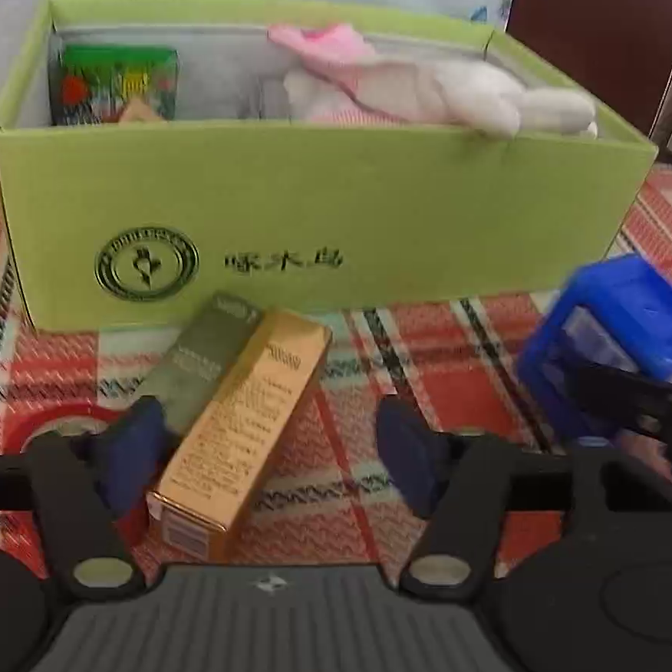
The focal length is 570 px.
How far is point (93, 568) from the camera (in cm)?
6.1
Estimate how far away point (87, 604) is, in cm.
5.5
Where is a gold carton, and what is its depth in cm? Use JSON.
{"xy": [199, 505], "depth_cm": 13.6}
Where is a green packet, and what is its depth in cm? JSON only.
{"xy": [92, 86], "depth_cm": 27.6}
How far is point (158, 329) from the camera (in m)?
0.21
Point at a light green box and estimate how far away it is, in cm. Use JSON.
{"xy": [130, 224], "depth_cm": 17.8}
